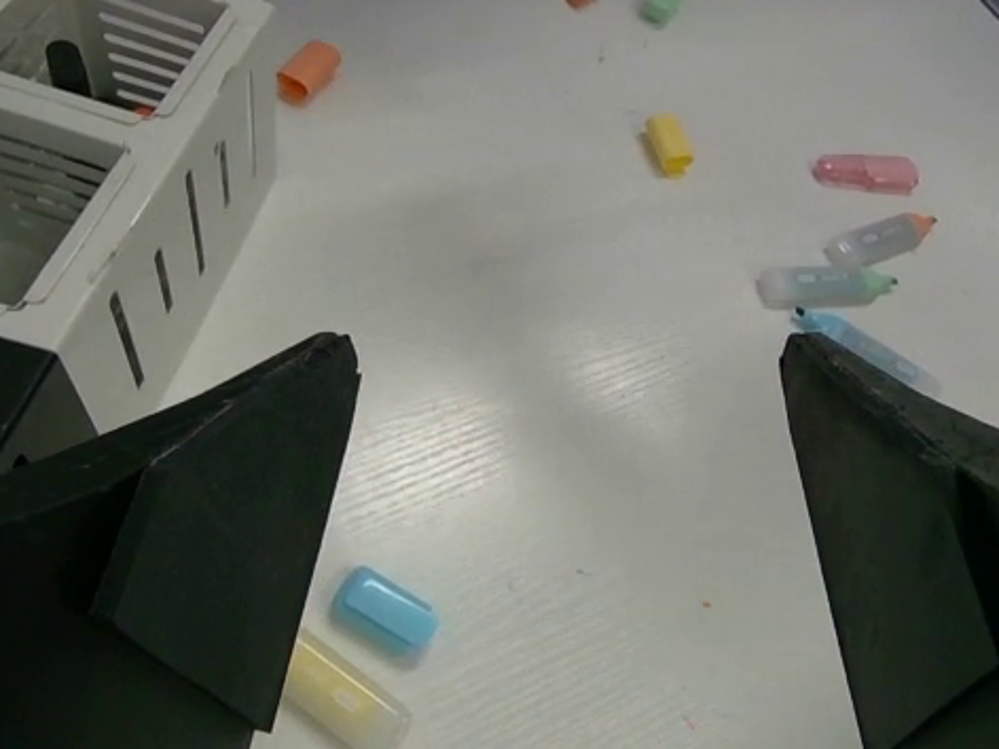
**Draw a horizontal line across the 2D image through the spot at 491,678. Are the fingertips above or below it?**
Above

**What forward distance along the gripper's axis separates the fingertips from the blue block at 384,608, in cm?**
About 2.5 cm

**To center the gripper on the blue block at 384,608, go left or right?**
Left

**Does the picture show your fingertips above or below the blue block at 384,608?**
Above

